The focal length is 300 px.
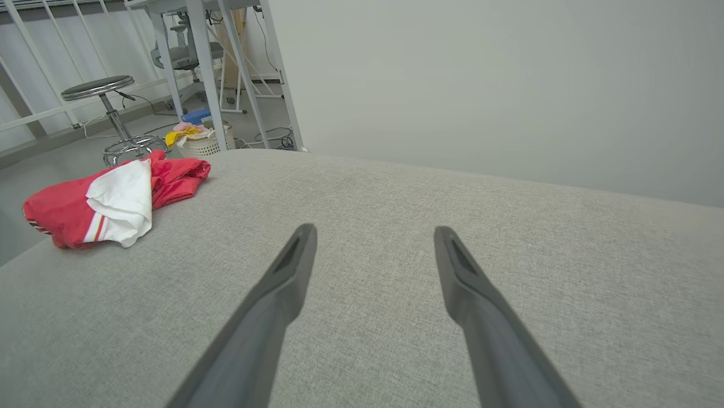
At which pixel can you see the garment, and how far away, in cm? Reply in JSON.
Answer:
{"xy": [77, 204], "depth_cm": 34.8}

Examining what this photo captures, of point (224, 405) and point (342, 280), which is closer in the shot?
point (224, 405)

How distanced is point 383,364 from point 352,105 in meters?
0.622

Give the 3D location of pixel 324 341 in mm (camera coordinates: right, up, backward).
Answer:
(-27, -98, -209)

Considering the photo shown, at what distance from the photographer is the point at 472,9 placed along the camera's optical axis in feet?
1.576

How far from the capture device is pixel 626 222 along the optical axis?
274 mm

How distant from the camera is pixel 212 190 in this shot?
17.06 inches

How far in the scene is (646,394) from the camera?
15.3 centimetres

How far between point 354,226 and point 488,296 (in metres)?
0.241

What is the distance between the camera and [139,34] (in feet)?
7.984

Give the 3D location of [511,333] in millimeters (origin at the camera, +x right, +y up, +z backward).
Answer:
(34, -29, -65)

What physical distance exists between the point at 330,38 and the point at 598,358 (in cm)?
68.8

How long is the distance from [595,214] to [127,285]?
0.474 m

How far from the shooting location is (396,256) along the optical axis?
0.875 ft

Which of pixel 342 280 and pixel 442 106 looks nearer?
pixel 342 280

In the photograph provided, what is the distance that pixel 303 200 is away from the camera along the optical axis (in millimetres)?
371

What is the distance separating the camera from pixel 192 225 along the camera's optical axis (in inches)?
14.23
